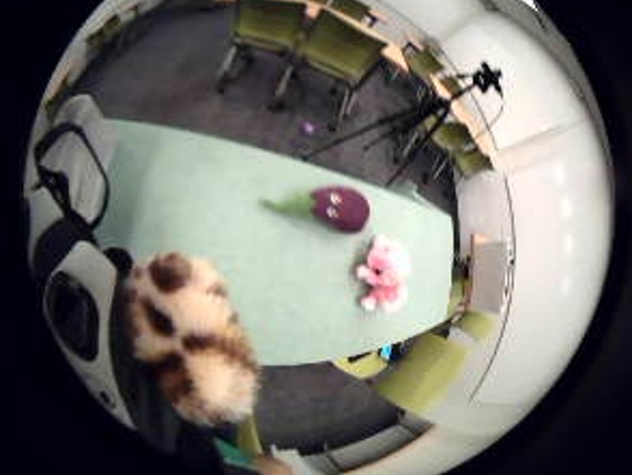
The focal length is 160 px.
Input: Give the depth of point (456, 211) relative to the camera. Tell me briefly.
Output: From where the picture was taken, point (456, 211) is about 205.5 cm away.
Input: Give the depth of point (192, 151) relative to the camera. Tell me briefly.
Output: From where the picture was taken, point (192, 151) is about 25.0 cm away.
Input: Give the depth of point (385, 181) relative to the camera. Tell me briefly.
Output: From where the picture was taken, point (385, 181) is about 145.1 cm away.
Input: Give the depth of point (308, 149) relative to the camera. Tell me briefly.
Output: From where the picture was taken, point (308, 149) is about 115.6 cm away.
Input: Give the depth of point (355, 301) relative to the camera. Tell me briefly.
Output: From where the picture was taken, point (355, 301) is about 37.6 cm away.
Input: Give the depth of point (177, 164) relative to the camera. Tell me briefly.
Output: From where the picture was taken, point (177, 164) is about 23.8 cm away.
